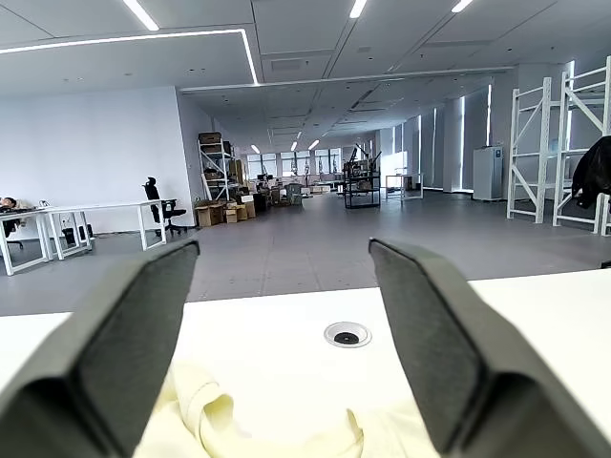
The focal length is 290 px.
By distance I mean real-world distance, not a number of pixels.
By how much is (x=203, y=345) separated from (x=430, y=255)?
0.40 m

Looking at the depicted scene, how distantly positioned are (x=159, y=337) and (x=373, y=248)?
2.70 inches

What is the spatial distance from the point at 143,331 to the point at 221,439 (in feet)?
0.76

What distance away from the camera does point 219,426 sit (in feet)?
0.84

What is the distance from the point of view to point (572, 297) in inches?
18.40

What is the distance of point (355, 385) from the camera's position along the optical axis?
0.30 m

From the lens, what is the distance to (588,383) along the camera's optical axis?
0.913ft

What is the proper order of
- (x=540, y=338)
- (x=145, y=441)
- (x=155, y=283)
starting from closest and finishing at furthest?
(x=155, y=283), (x=145, y=441), (x=540, y=338)

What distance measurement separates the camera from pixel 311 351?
14.50 inches

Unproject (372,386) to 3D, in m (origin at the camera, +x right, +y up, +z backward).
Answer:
(0.070, -0.150, -0.297)

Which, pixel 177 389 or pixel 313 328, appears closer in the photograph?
pixel 177 389

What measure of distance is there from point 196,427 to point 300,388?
102 millimetres

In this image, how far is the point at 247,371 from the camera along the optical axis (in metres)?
0.34

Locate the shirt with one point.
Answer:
[286, 449]

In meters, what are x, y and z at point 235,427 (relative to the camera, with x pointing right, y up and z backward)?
(-0.061, -0.165, -0.255)

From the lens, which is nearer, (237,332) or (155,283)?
(155,283)

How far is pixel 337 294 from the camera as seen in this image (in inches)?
21.55

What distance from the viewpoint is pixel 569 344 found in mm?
345
